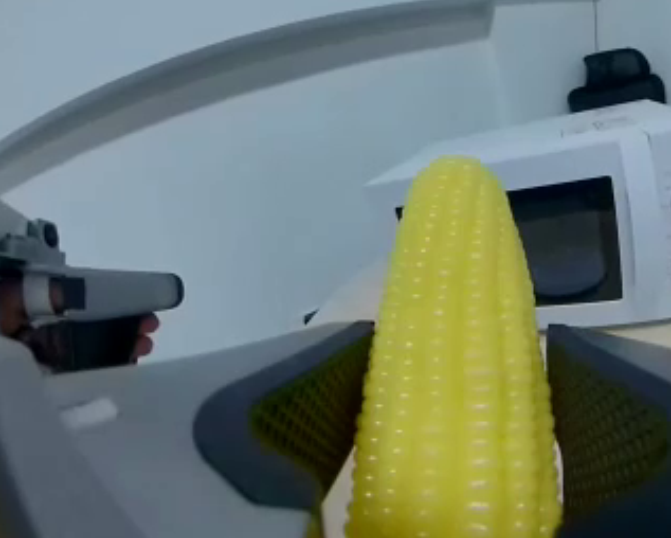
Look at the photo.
The distance from the camera to the white microwave located at (638, 238) is 9.0in.
Relative to the camera, the yellow corn cob located at (454, 344) sits at a depth of 3.3in.
The direct distance between the white microwave located at (638, 238) and the yellow corn cob located at (454, 344) works out to 12.0in.
From the viewpoint of this photo, pixel (305, 306) is 57.5in away.
In the depth comparison of pixel (551, 145) and pixel (346, 242), the closer one is pixel (551, 145).
Seen from the camera, pixel (335, 257) lies at a depth of 54.3in.
